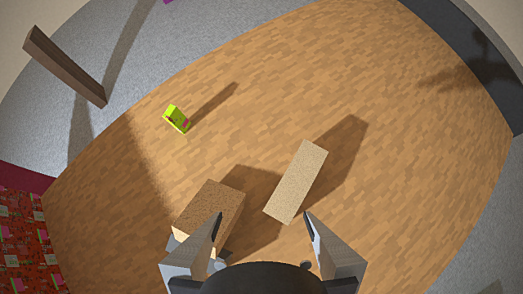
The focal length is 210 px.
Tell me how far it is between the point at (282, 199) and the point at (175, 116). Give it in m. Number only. 0.260
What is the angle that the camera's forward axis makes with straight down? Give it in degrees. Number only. 18
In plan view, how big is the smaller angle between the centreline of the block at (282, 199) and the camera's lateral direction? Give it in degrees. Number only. 59
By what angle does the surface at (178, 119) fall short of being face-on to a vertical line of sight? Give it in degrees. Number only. 90
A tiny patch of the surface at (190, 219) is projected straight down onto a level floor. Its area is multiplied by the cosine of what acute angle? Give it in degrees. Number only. 38
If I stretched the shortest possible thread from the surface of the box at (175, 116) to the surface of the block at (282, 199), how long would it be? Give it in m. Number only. 0.239
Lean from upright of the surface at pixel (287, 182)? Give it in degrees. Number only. 90
